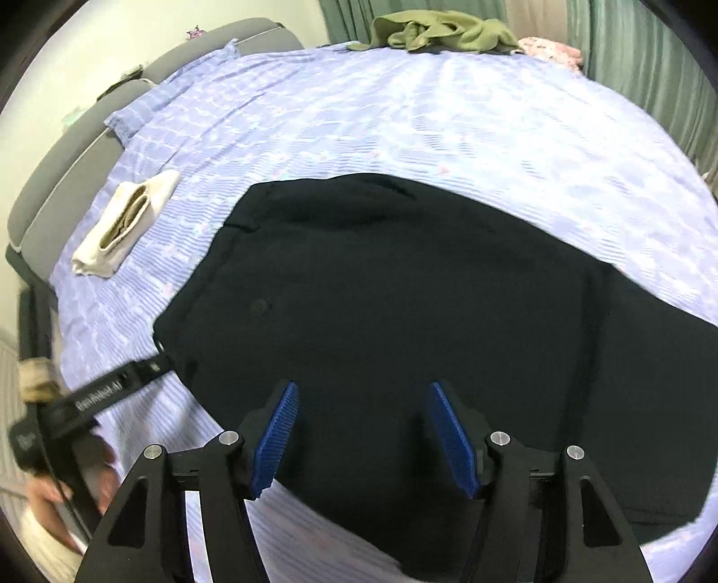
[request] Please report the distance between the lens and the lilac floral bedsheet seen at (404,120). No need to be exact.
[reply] It's about 34 cm away.
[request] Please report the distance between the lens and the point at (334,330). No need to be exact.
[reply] It's about 19 cm away.
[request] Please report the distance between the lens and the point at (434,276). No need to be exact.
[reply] It's about 20 cm away.
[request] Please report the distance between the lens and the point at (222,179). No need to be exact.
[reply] It's about 37 cm away.
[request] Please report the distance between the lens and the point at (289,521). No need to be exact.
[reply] It's about 15 cm away.
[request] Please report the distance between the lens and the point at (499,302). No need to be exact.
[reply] It's about 18 cm away.
